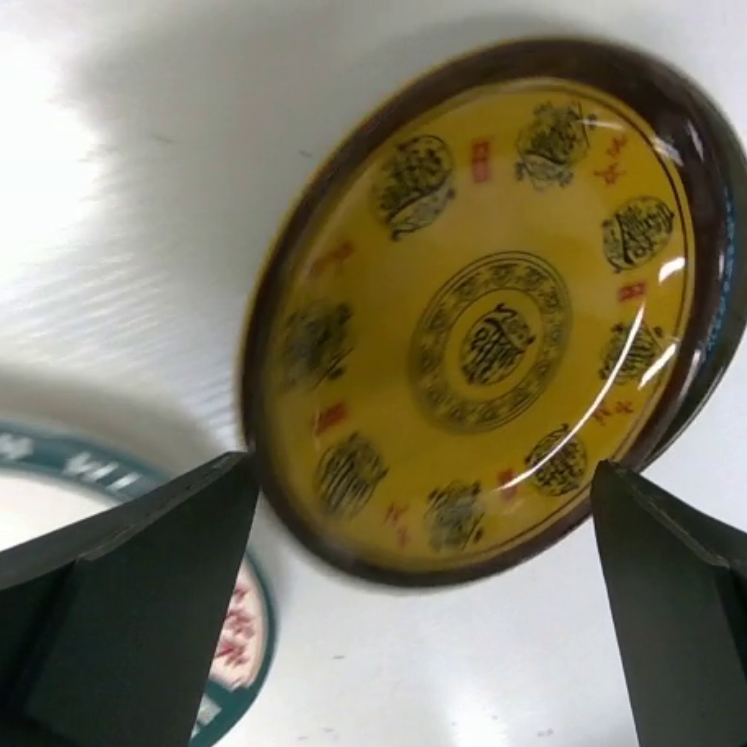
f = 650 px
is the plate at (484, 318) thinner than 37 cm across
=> Yes
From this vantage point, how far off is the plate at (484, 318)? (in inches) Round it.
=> 7 in
